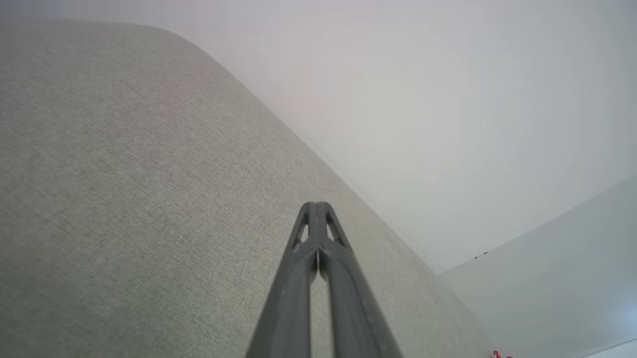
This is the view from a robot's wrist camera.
Guess how far the spot at pixel [217, 324] is from the lens.

Roughly 17.8 cm.

Depth reading at the spot at pixel [260, 120]?

41.9 cm or so.

How much further from the camera does the spot at pixel [361, 238] appear to be than the spot at pixel [126, 221]?

Approximately 20.6 cm.

What's the depth to the spot at pixel [50, 203]?

The camera is 15.2 cm from the spot at pixel [50, 203].

What's the camera's distance to the spot at pixel [141, 41]?

The camera is 35.0 cm from the spot at pixel [141, 41].

So how far away from us is the spot at pixel [301, 106] in this picture?

Looks like 66.8 cm.

Measure the straight-line distance from the spot at pixel [141, 41] to the spot at pixel [126, 221].

Best guess: 30.7 cm.

